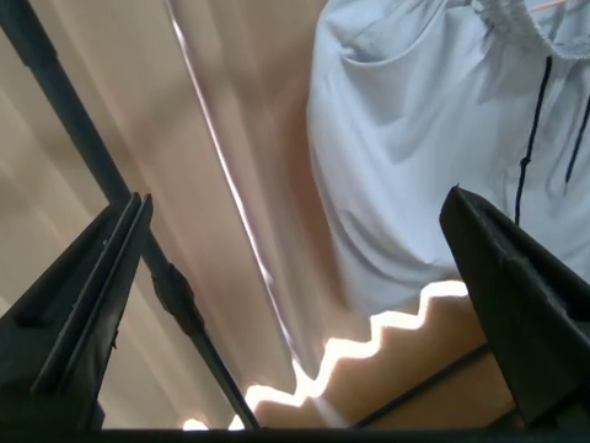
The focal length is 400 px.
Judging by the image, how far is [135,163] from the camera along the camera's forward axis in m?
0.547

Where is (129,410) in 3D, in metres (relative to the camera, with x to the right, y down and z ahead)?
(-0.359, 0.409, 0.840)

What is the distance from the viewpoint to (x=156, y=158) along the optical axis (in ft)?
1.804

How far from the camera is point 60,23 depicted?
0.419 m

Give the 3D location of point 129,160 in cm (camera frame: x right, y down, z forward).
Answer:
(-23.1, -8.5, 54.2)

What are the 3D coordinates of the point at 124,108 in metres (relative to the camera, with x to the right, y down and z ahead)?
(-0.217, -0.144, 0.493)

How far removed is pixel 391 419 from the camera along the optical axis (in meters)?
1.020

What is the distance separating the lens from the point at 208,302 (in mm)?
773

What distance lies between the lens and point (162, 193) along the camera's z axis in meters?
0.582

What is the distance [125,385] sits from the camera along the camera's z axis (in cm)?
78.3

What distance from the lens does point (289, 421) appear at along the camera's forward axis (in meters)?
1.054

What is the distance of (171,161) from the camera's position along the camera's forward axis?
559mm

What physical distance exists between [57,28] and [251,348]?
71.8 centimetres
